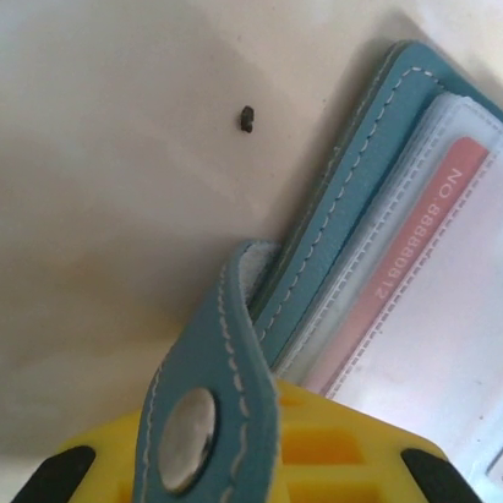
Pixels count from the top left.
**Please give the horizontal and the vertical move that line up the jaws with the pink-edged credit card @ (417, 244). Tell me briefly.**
Needs 3 centimeters right and 3 centimeters up to point at the pink-edged credit card @ (417, 244).

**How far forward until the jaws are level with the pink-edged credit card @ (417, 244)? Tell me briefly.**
Roughly 1 centimeter.

